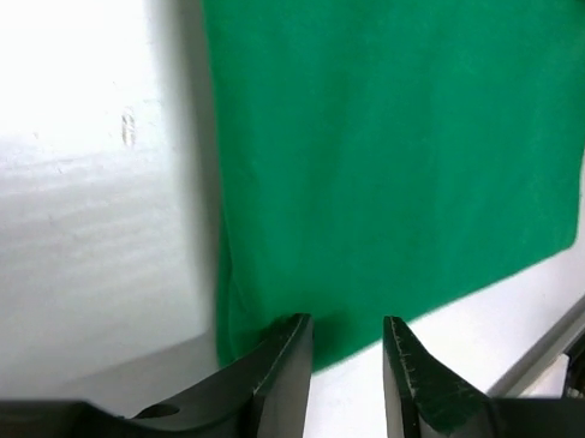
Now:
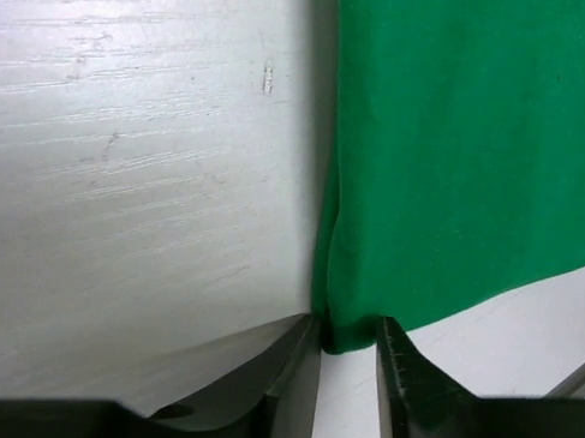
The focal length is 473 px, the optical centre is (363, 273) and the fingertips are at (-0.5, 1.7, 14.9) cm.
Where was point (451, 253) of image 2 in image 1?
[354, 283]
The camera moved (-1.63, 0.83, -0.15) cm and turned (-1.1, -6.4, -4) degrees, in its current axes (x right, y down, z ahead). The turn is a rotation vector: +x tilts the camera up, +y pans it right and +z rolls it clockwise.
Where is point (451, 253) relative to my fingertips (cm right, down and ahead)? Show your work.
Match in image 1: (354, 283)
Lens distortion: small
Without the rotation = (354, 283) rotated by (1.1, 6.4, 4) degrees = (407, 275)
Disparity in x = 407 - 451 = -44 px
Pixels from centre = 407 - 363 = 44 px
Depth = (focal length * move right - pixels from centre * move ahead) / disparity = (473 * (-1.63) - 44 * (-0.15)) / (-44) = (-770.99 - (-6.6)) / (-44) = -764.39 / (-44) = 17.4 cm
Right of the camera = (x - centre x) * depth / focal length = (451 - 363) * 17.4 / 473 = 3.2 cm
Down from the camera = (y - centre y) * depth / focal length = (253 - 273) * 17.4 / 473 = -0.7 cm
From the fingertips = (right, down, depth) - fingertips = (3.2, -0.7, 17.4) - (-0.5, 1.7, 14.9) = (3.7, -2.4, 2.5) cm
Would closing now pinch that exact spot? no
